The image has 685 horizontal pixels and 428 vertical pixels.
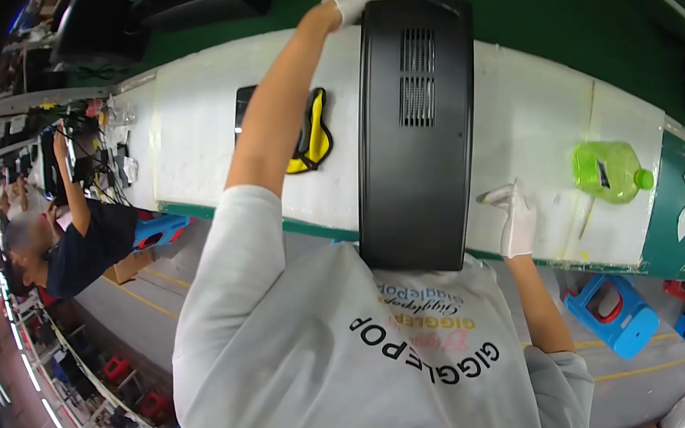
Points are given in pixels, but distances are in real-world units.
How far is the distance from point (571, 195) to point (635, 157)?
0.579 feet

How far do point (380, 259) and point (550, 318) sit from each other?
0.808ft

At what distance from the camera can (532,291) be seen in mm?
296

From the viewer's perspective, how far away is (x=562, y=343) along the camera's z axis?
0.259m

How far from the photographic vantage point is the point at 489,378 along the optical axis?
0.186m

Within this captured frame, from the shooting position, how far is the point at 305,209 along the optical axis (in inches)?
22.63

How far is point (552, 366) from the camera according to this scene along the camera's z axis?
22.4 cm

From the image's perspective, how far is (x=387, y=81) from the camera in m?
0.300

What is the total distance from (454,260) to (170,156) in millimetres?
735

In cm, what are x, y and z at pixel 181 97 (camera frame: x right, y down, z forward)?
(-44.3, -30.9, 61.7)

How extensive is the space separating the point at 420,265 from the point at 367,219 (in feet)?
0.288

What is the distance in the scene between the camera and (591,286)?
0.929 meters

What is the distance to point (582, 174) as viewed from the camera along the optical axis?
37.3 centimetres

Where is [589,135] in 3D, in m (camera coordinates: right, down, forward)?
(0.479, -0.173, 0.384)

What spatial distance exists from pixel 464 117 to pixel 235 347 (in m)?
0.315

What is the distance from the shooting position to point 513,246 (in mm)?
308

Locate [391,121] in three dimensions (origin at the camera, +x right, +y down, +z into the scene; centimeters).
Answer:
(5.3, -10.7, 30.9)

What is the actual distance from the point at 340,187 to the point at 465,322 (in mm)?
367
